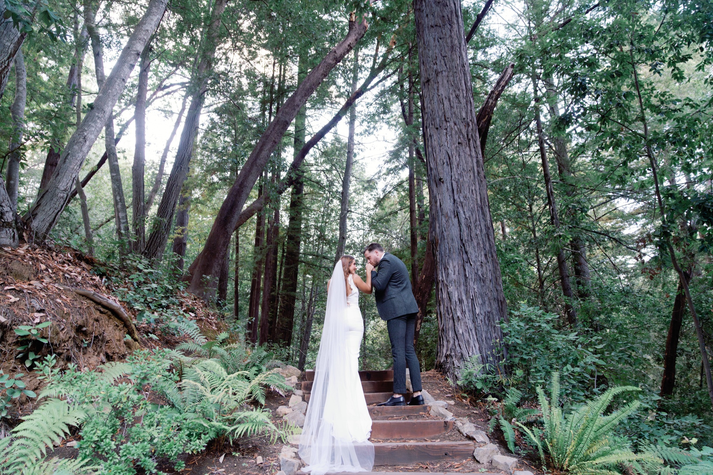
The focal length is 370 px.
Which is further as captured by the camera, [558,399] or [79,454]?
[558,399]

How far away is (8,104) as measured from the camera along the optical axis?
388 inches

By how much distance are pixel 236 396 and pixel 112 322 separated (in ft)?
7.59

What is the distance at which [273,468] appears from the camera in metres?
3.41

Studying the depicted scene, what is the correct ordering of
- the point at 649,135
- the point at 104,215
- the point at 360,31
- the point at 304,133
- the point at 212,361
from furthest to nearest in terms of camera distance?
the point at 104,215 → the point at 304,133 → the point at 360,31 → the point at 649,135 → the point at 212,361

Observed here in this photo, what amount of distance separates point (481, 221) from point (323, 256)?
935 centimetres

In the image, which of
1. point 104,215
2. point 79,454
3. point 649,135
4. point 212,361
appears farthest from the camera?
point 104,215

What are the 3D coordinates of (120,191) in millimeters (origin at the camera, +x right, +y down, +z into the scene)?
(-5089, -991, 8016)

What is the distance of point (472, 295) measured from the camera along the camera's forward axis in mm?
5629

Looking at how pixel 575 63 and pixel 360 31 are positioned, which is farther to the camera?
pixel 360 31

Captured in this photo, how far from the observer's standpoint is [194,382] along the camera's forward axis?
150 inches

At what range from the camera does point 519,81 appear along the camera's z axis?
1126cm

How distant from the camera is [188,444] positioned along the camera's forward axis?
10.2ft

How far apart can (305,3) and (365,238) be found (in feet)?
29.0

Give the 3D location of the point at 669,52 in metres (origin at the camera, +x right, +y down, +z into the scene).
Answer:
(5.91, -3.50, 7.02)

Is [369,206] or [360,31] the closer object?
[360,31]

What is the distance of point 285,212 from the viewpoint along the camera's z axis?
1606cm

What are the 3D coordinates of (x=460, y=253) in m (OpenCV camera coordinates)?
(1.63, 0.25, 5.81)

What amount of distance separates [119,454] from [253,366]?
92.9 inches

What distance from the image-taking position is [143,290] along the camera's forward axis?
643cm

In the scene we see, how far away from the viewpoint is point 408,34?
37.5 feet

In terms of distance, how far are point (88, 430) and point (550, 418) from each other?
158 inches

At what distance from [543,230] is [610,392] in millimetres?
6363
